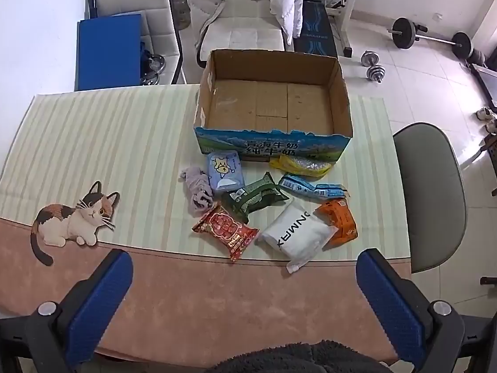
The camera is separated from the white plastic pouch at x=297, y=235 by 55 cm.
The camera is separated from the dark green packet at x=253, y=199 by 58 cm.
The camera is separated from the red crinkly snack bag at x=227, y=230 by 55 cm.
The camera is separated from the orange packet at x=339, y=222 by 55 cm.
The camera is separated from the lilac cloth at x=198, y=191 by 59 cm.
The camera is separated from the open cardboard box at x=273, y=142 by 56 cm.
